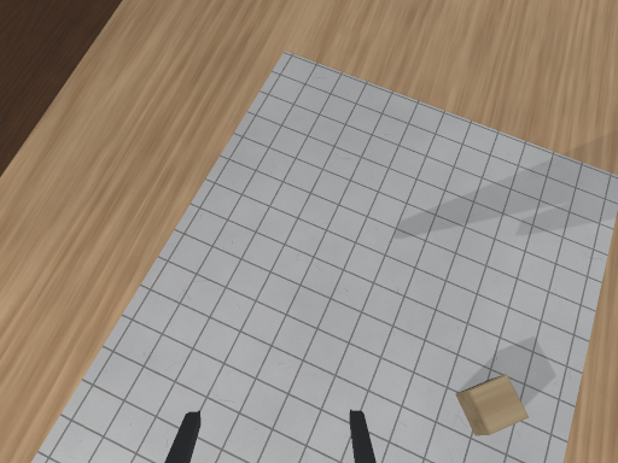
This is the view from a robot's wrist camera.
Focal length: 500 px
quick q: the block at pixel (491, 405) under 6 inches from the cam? no
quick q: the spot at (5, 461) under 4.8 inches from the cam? no
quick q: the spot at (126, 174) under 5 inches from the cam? no
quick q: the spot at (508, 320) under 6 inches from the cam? no
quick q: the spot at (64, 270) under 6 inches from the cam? no
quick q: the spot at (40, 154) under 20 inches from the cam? yes
